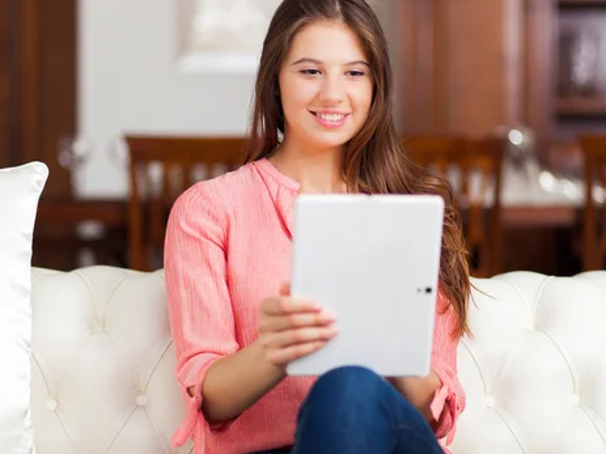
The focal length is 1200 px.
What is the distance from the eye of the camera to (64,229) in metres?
4.74

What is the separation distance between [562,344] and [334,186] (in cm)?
44

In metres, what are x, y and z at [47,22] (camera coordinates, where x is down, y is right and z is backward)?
(-0.91, -1.14, -5.39)

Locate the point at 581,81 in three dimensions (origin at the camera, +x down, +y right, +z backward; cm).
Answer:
(-60, 115, -494)

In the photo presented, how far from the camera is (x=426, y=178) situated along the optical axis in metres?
1.80

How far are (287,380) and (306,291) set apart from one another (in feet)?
1.05

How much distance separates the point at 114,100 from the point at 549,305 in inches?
129

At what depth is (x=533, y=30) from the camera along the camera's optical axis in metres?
4.72

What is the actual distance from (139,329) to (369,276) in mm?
628

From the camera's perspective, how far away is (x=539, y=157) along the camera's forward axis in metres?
4.82

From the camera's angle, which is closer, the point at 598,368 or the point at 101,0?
the point at 598,368

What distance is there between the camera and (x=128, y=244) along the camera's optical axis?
130 inches

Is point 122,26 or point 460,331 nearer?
point 460,331

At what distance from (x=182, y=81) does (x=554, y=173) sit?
155 centimetres

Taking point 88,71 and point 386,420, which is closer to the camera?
point 386,420

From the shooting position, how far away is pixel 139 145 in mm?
2950

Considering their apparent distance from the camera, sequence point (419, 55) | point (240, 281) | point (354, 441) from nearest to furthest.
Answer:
point (354, 441) → point (240, 281) → point (419, 55)

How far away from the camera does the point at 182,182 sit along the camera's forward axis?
9.85 ft

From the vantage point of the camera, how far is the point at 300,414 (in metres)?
1.36

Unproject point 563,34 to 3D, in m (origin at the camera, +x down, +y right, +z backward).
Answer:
(-0.80, 1.09, -4.98)

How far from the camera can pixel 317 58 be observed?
165 centimetres

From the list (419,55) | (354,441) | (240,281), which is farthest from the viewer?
(419,55)

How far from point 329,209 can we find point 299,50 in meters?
0.44
